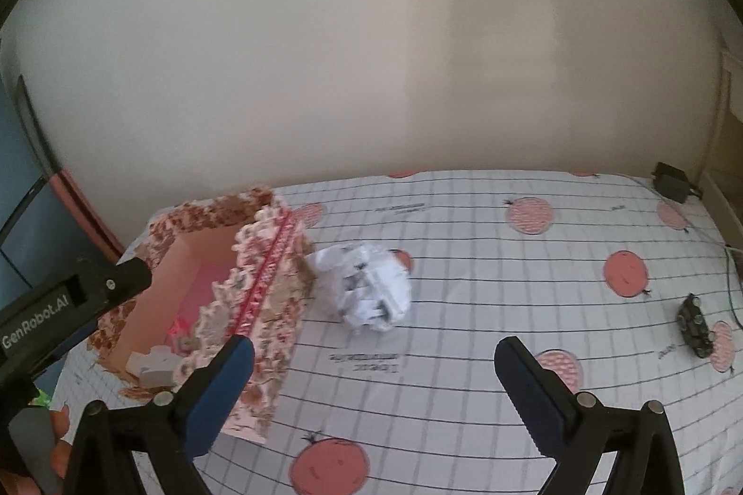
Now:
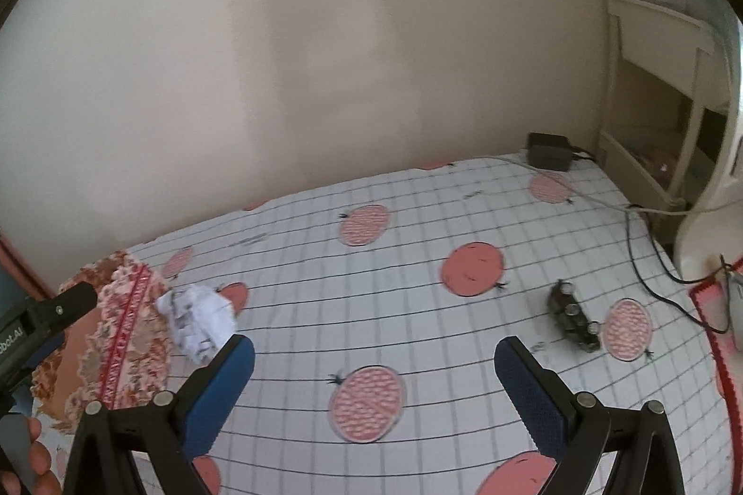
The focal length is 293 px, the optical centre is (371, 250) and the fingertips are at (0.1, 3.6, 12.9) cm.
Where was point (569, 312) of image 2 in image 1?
[696, 321]
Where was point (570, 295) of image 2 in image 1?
[698, 307]
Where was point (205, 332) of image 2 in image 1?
[382, 298]
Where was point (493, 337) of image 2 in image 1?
[643, 335]
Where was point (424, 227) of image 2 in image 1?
[584, 228]
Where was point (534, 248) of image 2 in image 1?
[666, 265]
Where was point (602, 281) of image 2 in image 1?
[708, 303]
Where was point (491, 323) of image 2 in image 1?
[642, 322]
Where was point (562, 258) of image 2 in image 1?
[684, 278]
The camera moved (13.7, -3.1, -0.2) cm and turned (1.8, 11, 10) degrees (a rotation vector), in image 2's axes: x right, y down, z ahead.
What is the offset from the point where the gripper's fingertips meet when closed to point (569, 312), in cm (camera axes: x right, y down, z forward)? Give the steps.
Match in image 1: (696, 321)
Lens distortion: too large to triangulate
Depth by eye ~ 20.2 cm
Right of the camera ~ 16.8 cm
Down from the camera ~ 5.2 cm
From the fingertips = (right, down, depth) - fingertips = (16.8, 5.2, 20.2) - (0.1, 3.6, 12.9) = (16.7, 1.6, 7.3) cm
Between the fingers? no
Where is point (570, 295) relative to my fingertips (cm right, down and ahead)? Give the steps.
Match in image 1: (698, 307)
Lens distortion: too large to triangulate
Depth by eye ~ 20.8 cm
Right of the camera ~ 17.3 cm
Down from the camera ~ 3.9 cm
From the fingertips = (right, down, depth) - fingertips = (17.3, 3.9, 20.8) - (0.1, 3.6, 12.9) = (17.2, 0.3, 7.9) cm
Between the fingers? no
